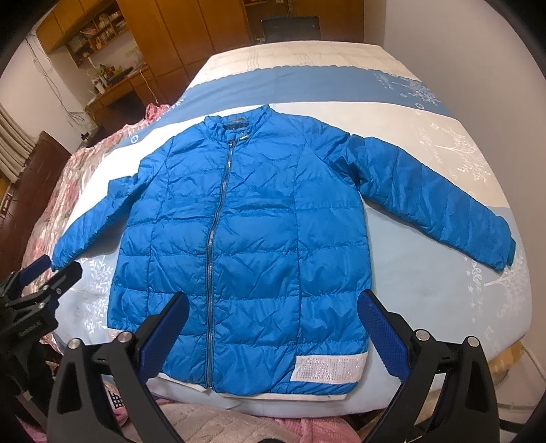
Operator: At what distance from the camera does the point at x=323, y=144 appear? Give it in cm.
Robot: 36.4 centimeters.
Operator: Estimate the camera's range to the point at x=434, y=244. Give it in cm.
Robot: 26.7 centimeters.
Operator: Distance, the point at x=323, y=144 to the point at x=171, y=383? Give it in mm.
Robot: 489 millimeters.
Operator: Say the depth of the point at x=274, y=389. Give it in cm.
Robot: 20.7 centimeters.
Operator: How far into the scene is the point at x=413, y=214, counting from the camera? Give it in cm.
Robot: 27.4 centimeters.
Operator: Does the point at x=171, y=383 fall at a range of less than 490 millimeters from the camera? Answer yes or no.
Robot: Yes.
